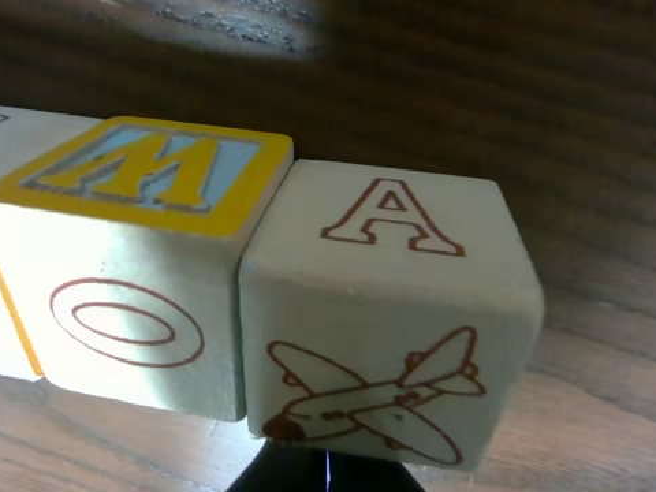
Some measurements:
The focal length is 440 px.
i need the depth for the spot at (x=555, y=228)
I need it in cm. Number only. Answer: 6.8
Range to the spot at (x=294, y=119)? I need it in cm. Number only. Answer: 6.5
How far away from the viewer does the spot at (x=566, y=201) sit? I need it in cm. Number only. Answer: 6.6
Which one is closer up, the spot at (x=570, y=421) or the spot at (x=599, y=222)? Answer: spot at (x=599, y=222)
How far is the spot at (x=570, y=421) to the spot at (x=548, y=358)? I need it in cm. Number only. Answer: 1.9
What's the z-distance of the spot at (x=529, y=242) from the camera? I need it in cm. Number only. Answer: 7.0
